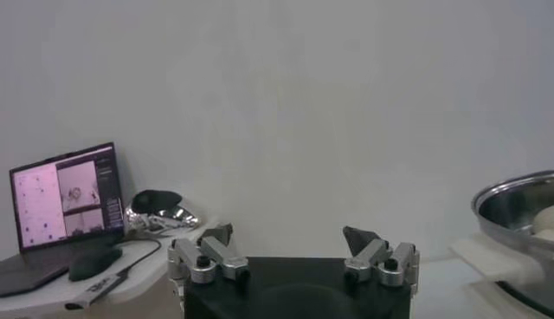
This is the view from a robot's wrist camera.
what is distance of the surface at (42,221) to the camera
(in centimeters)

78

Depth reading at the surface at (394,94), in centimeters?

63

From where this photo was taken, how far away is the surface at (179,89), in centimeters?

72

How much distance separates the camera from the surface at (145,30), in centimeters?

72

